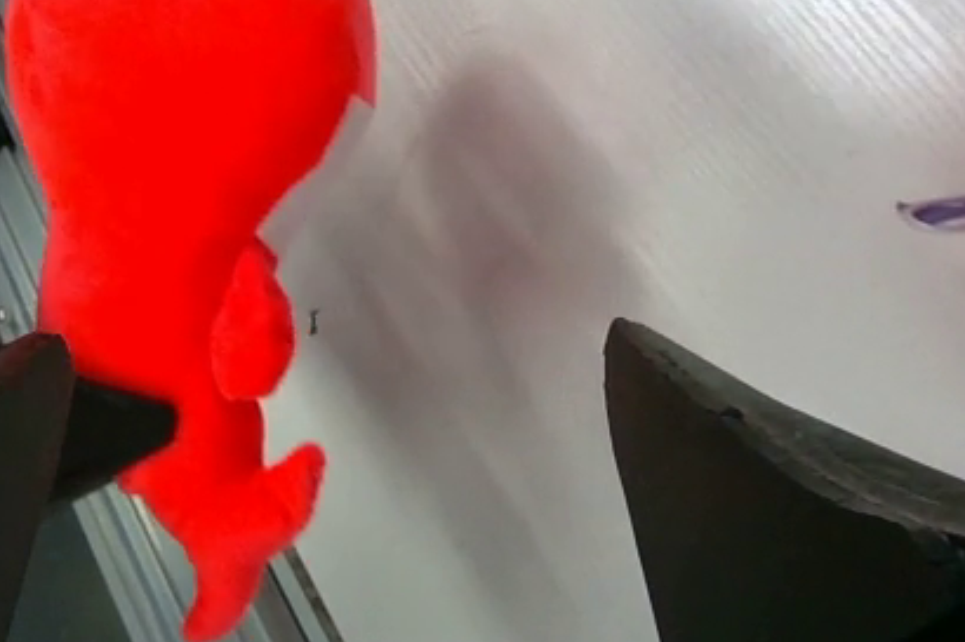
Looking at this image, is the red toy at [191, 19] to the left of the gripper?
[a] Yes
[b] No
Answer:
[a] Yes
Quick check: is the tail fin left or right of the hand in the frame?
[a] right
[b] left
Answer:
[b] left
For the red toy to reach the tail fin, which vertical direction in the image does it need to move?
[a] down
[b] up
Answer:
[a] down
